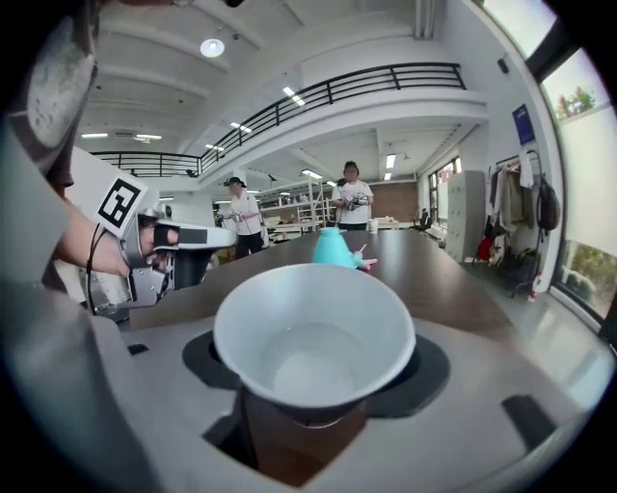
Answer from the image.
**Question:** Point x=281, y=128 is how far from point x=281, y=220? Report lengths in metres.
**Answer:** 2.08

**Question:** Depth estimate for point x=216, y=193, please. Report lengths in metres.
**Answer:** 5.29

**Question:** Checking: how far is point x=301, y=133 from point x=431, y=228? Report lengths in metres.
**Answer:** 4.71

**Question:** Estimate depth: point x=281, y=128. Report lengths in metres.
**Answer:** 2.48

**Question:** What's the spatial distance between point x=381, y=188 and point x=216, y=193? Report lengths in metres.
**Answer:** 6.89

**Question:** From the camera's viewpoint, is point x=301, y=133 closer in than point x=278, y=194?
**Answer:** Yes.

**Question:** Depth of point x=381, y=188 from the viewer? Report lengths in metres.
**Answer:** 5.50

